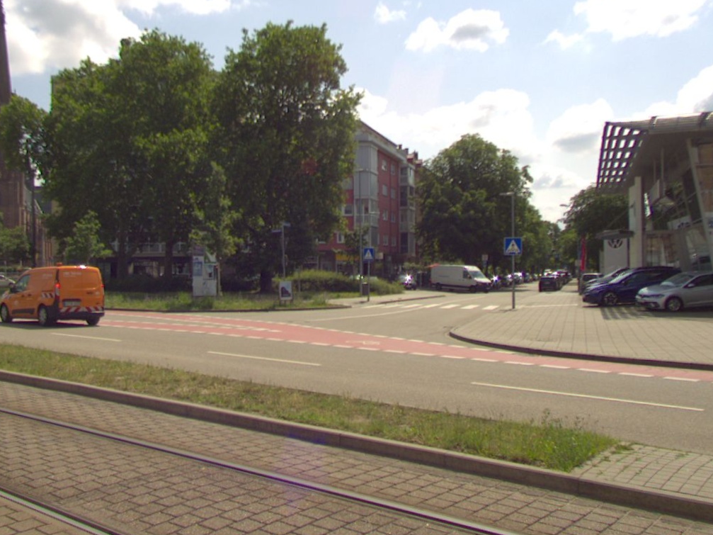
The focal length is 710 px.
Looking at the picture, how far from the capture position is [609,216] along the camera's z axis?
73907mm

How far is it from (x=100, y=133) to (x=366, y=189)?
3421cm

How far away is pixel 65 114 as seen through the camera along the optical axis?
55881 mm

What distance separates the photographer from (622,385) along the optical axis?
10.9 meters

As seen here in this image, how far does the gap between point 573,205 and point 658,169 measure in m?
38.8

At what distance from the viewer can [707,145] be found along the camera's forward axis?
113ft

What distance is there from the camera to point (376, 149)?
78477 millimetres

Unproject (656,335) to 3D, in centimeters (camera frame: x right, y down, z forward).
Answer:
(772, 172, 1950)

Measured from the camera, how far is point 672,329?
2124cm

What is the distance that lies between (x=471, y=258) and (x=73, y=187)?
4391 centimetres

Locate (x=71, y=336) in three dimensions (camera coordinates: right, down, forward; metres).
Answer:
(-7.52, 1.78, 17.93)

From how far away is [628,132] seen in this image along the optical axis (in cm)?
3014

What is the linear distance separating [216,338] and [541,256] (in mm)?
18531

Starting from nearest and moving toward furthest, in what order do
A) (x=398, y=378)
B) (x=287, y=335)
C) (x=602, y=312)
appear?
1. (x=398, y=378)
2. (x=287, y=335)
3. (x=602, y=312)

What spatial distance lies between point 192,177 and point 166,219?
10.7 ft

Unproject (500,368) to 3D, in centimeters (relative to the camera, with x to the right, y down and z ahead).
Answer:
(248, 173, 1284)

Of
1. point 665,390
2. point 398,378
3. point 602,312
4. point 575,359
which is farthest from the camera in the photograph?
point 602,312

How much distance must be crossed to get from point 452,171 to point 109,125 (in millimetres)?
42950

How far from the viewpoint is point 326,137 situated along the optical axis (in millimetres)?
48619

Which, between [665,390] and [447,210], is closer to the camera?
[665,390]

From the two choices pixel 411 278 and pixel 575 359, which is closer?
pixel 575 359

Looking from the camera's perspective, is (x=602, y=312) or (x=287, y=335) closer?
(x=287, y=335)

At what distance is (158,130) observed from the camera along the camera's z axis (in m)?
49.4
